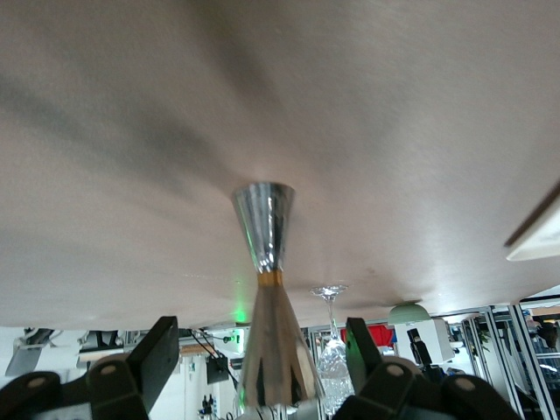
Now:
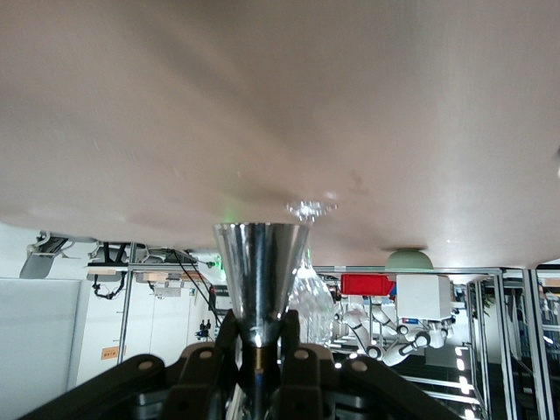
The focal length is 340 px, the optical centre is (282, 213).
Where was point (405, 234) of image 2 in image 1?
[403, 294]
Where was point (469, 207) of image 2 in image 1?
[452, 274]
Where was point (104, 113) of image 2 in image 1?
[216, 263]
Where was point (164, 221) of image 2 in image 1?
[201, 311]
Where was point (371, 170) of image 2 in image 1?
[381, 266]
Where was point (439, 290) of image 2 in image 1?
[437, 332]
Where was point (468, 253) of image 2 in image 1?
[458, 300]
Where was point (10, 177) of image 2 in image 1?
[105, 299]
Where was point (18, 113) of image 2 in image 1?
[157, 269]
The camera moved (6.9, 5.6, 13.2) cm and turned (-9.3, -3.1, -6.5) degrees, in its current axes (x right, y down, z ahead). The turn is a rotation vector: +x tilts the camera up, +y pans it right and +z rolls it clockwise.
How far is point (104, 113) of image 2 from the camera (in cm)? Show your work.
In image 1: (216, 263)
Lens distortion: small
With the camera's turn undone = (216, 263) rotated by (9.3, 3.1, 6.5) degrees = (233, 201)
Shift in x = 233 − 104 = 129 px
Pixels from centre = 233 − 282 = -49 px
Depth = (focal length × move right − pixels from centre × move ahead) ÷ shift = (340 × 6.9 − (-49) × 13.2) ÷ 129 = (2346 − (-646.8)) ÷ 129 = 2992.8 ÷ 129 = 23.2 cm
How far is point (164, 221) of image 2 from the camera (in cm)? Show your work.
In image 1: (201, 311)
Lens distortion: small
With the camera's turn undone = (201, 311) rotated by (9.3, 3.1, 6.5) degrees = (215, 244)
Shift in x = 215 − 164 = 51 px
Pixels from centre = 215 − 282 = -67 px
Depth = (focal length × move right − pixels from centre × move ahead) ÷ shift = (340 × 6.9 − (-67) × 13.2) ÷ 51 = (2346 − (-884.4)) ÷ 51 = 3230.4 ÷ 51 = 63.3 cm
